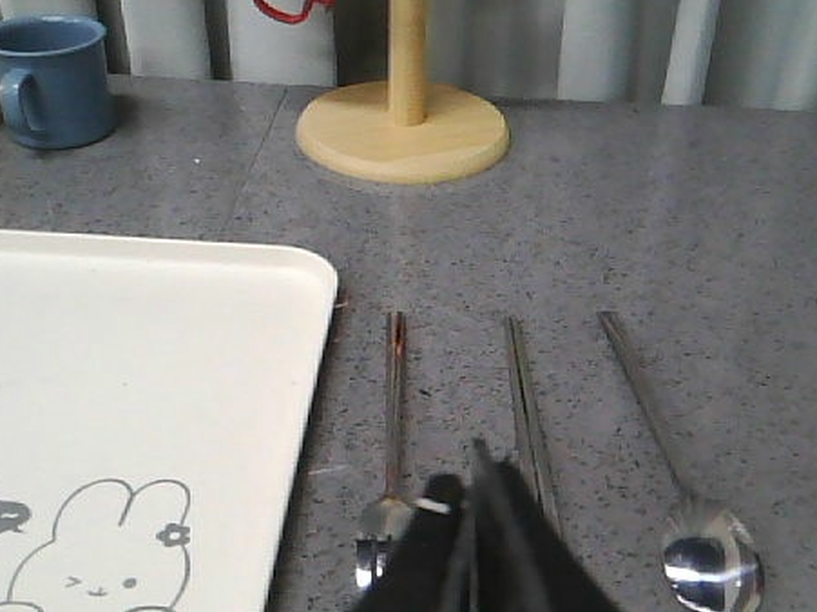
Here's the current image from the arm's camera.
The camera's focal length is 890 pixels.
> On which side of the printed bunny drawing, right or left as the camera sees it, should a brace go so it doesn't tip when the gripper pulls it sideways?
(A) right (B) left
(A)
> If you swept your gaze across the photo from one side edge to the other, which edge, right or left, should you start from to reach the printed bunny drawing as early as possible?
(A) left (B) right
(A)
